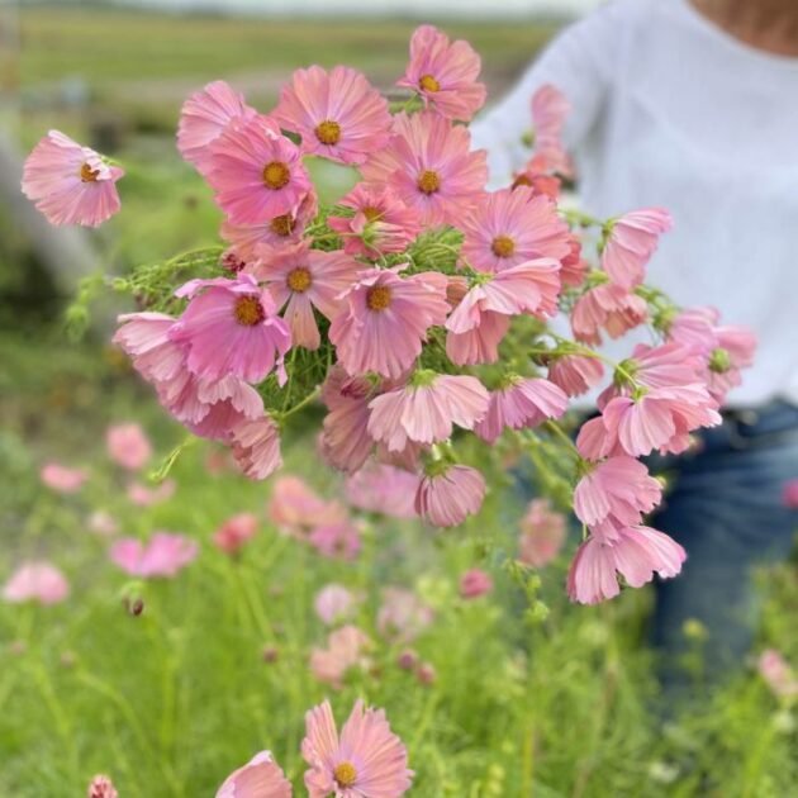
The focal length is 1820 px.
How wide should I open the fingers to get around the pink cosmos flower at [431, 167]? Answer in millimeters. Return JSON.
Answer: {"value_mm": 66}
How far away from the viewer does the bouquet of pink cosmos flowers at [418, 304] sit? Answer in millimeters. Return JSON.
Answer: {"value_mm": 1061}
How wide must the gripper open to fit around the salmon colored flower at [335, 113]? Answer in millimeters. Return JSON.
Answer: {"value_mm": 70}
